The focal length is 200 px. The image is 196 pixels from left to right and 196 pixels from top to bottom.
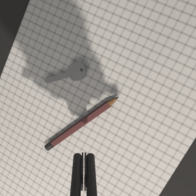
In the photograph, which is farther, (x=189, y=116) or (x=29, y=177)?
(x=29, y=177)

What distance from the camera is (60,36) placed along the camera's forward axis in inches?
8.98

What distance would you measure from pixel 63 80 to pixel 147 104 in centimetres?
9.8

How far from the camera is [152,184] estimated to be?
221 mm

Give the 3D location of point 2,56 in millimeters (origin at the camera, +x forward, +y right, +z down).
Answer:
(248, -122, -53)

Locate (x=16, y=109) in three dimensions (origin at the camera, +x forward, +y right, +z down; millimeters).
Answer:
(248, -102, 15)

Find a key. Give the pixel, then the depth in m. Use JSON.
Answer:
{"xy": [70, 73], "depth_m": 0.226}

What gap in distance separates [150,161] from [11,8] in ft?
0.794

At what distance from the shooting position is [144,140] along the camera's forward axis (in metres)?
0.219

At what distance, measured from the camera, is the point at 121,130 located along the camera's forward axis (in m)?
0.223

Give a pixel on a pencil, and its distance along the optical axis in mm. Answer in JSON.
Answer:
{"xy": [80, 123], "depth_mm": 224}

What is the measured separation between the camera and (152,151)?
0.716ft

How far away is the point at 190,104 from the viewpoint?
206 millimetres

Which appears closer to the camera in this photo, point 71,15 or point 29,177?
point 71,15

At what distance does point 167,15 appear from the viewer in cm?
20.4

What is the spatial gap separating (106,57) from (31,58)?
92 millimetres

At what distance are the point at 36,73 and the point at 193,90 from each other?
175 millimetres

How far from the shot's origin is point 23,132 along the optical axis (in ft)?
0.816
